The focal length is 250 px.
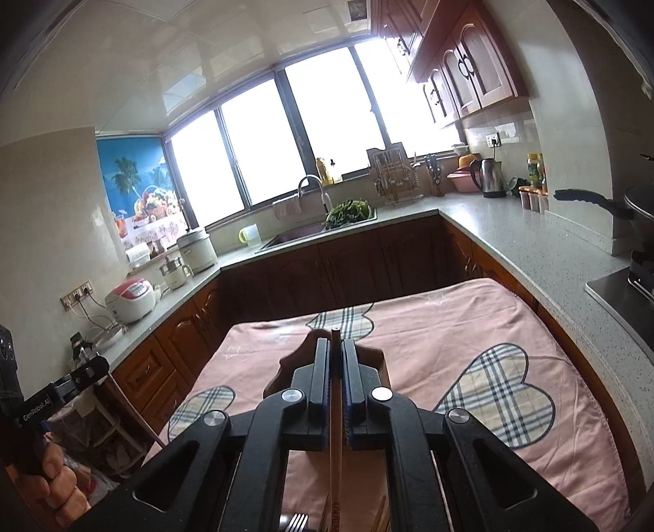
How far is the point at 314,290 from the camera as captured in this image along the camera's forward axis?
61.62 inches

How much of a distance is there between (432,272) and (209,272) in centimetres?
143.1

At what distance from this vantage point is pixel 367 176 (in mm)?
1736

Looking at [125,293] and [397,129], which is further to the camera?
[397,129]

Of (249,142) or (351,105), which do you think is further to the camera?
(249,142)

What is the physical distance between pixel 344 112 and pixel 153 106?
1658mm

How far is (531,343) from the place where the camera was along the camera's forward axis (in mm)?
338

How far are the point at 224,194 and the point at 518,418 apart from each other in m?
2.537

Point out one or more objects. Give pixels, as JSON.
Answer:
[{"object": "paler chopstick", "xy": [335, 450]}, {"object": "wooden utensil holder", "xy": [294, 360]}]

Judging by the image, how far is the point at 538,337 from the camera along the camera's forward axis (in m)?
0.343

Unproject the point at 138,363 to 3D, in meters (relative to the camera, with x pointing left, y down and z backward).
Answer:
(0.889, 0.376, -0.854)

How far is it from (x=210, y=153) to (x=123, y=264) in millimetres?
1345

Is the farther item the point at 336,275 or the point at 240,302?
the point at 240,302

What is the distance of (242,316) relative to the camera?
5.688ft

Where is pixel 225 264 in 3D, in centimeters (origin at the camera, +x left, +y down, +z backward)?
(74.2, -11.3, -163.8)

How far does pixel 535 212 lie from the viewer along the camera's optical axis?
0.763 meters

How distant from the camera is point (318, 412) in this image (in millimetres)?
75

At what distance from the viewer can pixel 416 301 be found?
2.031 ft
